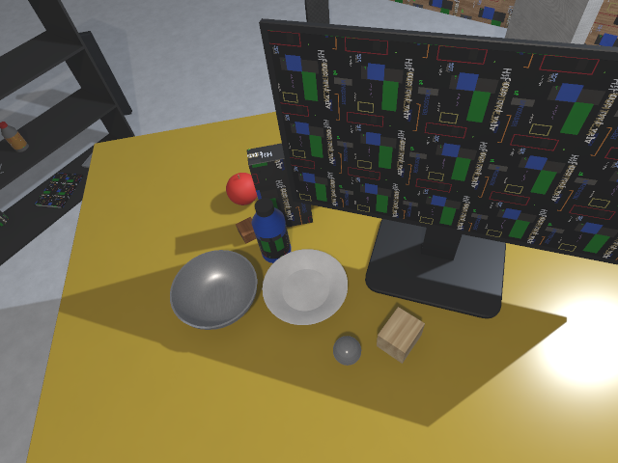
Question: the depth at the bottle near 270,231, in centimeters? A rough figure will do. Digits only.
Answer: 69

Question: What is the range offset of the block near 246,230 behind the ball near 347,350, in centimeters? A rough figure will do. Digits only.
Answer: 17

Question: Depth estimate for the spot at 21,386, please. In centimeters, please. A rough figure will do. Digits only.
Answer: 152

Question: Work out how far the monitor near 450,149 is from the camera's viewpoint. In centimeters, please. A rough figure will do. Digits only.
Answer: 53

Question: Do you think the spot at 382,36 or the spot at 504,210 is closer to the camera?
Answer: spot at 382,36

